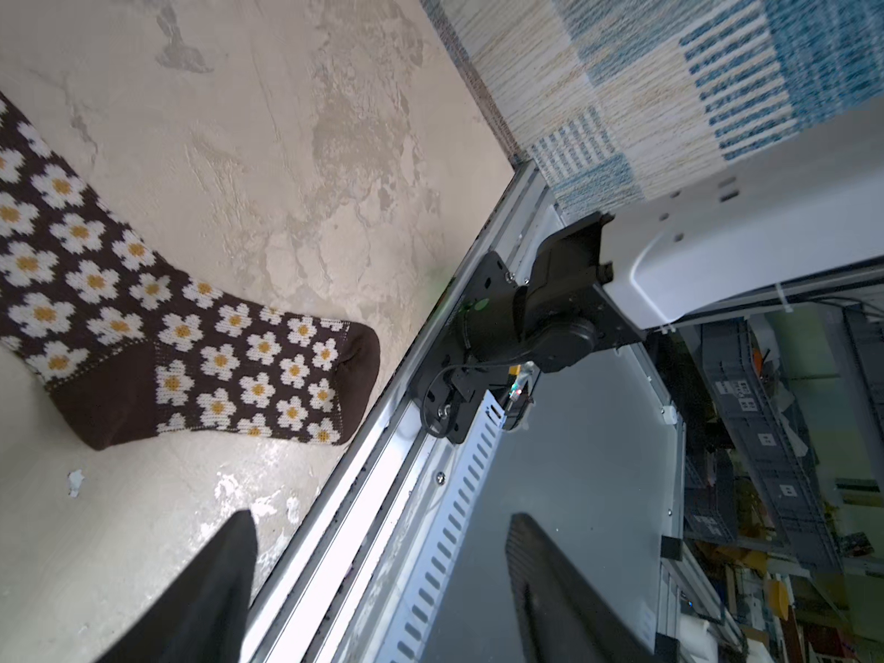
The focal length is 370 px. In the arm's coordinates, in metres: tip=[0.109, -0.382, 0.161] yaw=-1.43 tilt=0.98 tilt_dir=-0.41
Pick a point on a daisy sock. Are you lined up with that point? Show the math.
Daisy sock: pixel (50, 230)
Going straight down, the gripper lands at: (231, 489)
Gap right in the image ~ -0.099 m
Gap up in the image ~ 0.113 m
Image right, in the arm's axes = (cos(yaw), sin(yaw)) = (cos(-1.43), sin(-1.43)) = (0.140, -0.990)
Image up, in the arm's axes = (-sin(yaw), cos(yaw)) = (0.990, 0.140)
Move = gap right * image right + gap up * image up = -0.099 * (0.140, -0.990) + 0.113 * (0.990, 0.140) = (0.098, 0.114) m
Target = tip + move = (0.109, -0.382) + (0.098, 0.114) = (0.207, -0.268) m
Distance to move = sqrt(0.098**2 + 0.114**2) = 0.150 m
Lined up (within 0.02 m)? 0.150 >= 0.02, so no
